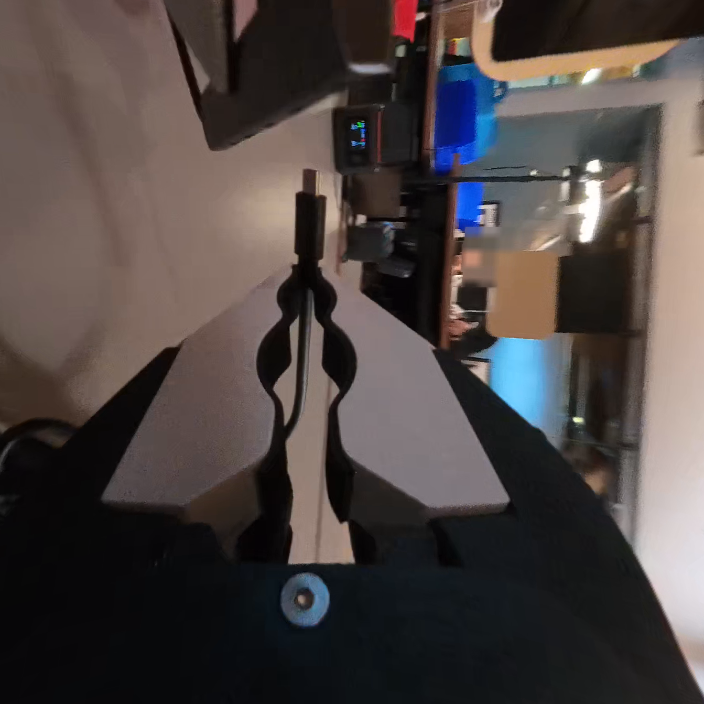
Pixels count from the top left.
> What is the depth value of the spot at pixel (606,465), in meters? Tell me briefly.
Depth: 3.87 meters.
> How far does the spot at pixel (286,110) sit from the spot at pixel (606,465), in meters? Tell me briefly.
Best guess: 4.43 meters.
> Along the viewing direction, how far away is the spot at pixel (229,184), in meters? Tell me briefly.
0.26 meters.
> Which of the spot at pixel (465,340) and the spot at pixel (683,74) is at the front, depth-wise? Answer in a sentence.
The spot at pixel (465,340) sits closer.
